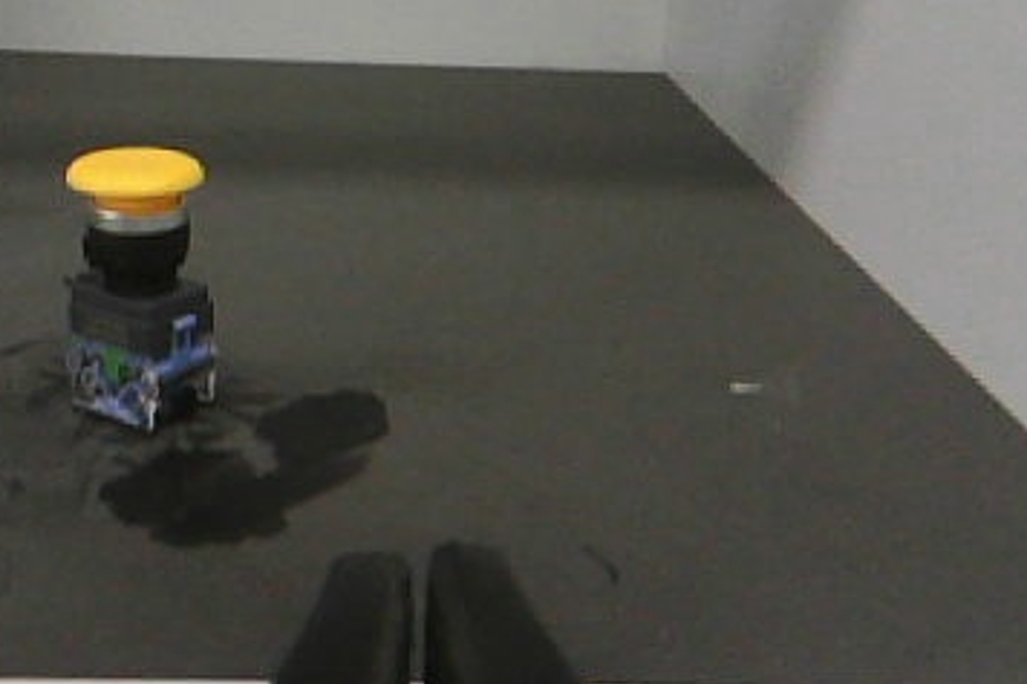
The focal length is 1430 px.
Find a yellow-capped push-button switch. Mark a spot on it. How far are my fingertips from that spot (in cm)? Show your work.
Where the fingertips would meet: pixel (419, 655), depth ≈ 12.0 cm
Yellow-capped push-button switch: pixel (139, 183), depth ≈ 40.3 cm
Forward = object depth - fingertip depth = 40.3 - 12.0 = 28.3 cm
Right of the fingertips ≈ -7.9 cm
Down from the fingertips ≈ -6.3 cm
Distance = √(forward² + right² + down²) = √(28.3² + (-7.9)² + (-6.3)²) = 30.0 cm
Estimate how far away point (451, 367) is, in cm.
47.5
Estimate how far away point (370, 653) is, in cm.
9.7
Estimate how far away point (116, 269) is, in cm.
41.1
